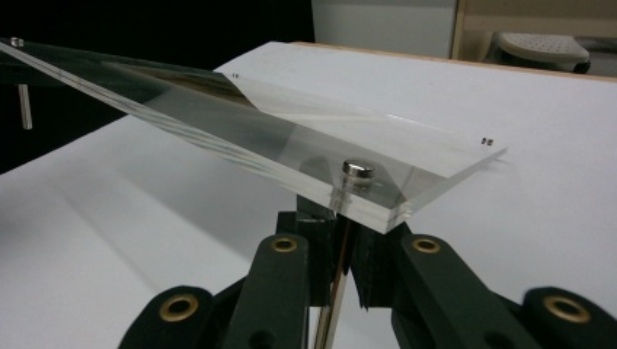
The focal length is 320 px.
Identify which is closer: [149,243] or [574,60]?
[149,243]

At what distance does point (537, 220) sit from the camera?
20.9cm

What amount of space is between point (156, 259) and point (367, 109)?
252 millimetres

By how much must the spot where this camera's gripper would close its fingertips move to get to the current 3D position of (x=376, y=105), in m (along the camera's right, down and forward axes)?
(0.068, -0.084, 0.244)

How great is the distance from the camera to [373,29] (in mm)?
1379

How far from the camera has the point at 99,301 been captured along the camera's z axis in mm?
213

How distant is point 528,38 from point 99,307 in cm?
195.5

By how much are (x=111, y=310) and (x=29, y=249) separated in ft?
0.397

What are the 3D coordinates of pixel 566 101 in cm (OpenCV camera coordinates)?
(25.3, -7.2, 30.7)

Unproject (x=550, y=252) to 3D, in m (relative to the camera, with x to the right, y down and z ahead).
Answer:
(0.148, 0.048, 0.191)

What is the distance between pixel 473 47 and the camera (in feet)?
4.767

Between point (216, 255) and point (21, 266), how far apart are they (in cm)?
16.3

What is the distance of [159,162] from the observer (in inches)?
13.17

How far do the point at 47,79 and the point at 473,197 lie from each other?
34.4 centimetres

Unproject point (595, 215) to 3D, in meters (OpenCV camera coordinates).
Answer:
(0.188, 0.027, 0.205)

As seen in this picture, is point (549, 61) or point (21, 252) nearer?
point (21, 252)

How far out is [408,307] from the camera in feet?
0.224

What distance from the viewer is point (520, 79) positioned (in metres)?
0.351

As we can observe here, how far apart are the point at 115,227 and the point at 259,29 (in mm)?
1140

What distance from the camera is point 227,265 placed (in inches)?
8.68

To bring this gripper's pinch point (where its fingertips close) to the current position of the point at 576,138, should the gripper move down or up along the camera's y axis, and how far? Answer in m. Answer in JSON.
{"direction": "up", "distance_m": 0.036}

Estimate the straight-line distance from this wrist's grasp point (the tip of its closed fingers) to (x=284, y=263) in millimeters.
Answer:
51

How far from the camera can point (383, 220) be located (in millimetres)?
71

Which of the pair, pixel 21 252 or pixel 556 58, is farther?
pixel 556 58

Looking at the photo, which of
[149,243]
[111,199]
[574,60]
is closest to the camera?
[149,243]

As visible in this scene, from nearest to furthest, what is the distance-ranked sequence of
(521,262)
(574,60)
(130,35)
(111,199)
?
(521,262)
(111,199)
(130,35)
(574,60)

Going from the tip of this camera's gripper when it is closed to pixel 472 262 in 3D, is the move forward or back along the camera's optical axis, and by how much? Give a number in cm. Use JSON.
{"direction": "forward", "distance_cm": 8.1}
